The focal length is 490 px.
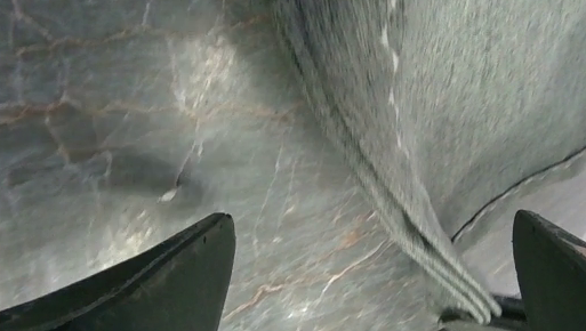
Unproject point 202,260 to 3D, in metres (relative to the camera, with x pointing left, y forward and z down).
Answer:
(0.021, 0.125, 0.023)

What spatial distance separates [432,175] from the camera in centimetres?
23.6

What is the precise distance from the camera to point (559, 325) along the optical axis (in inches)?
3.93

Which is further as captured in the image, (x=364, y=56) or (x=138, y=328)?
(x=364, y=56)

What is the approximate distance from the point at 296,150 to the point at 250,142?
0.020 m

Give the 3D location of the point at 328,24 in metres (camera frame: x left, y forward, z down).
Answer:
(-0.009, 0.128, -0.037)

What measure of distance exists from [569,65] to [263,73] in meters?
0.188

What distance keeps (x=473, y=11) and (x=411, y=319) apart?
0.273 meters

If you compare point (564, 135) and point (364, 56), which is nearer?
point (364, 56)

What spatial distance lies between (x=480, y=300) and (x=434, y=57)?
0.134 m

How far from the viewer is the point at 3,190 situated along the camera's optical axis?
119 mm

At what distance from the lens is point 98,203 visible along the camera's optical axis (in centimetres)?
13.6

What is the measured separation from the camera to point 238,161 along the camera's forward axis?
155 millimetres

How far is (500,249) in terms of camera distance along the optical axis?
1.329ft

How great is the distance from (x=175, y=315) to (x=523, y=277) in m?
0.087

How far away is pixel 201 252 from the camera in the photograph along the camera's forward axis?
124 millimetres

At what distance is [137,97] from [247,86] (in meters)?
0.029

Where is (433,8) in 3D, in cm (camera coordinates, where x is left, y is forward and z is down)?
(-4.5, 15.1, -5.0)

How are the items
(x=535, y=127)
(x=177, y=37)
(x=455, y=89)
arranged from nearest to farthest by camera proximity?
1. (x=177, y=37)
2. (x=455, y=89)
3. (x=535, y=127)

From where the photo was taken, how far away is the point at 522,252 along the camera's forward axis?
0.126 metres

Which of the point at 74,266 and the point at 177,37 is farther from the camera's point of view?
the point at 74,266

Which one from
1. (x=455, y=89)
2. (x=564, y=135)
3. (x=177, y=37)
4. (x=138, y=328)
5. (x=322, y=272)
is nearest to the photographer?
(x=138, y=328)

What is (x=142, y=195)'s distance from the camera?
0.143m
